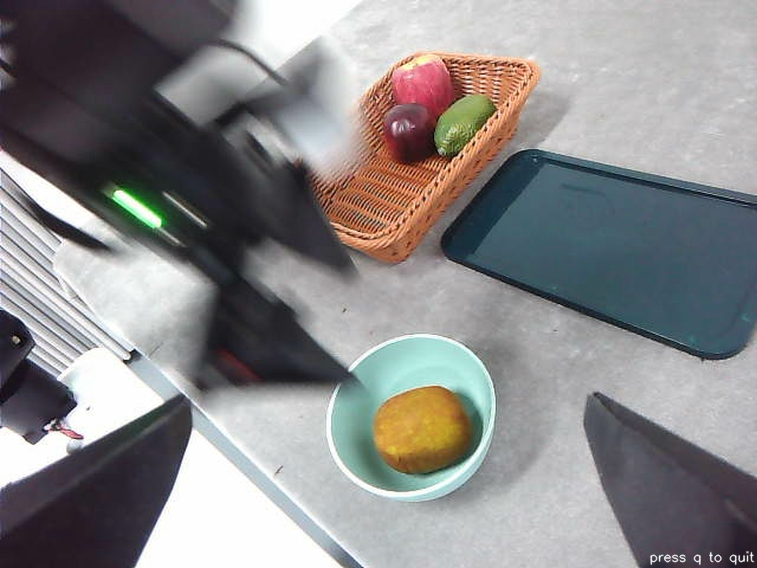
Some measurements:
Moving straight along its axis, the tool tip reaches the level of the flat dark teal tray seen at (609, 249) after 13.2 inches.
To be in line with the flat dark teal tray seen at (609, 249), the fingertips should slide 7.5 inches right.
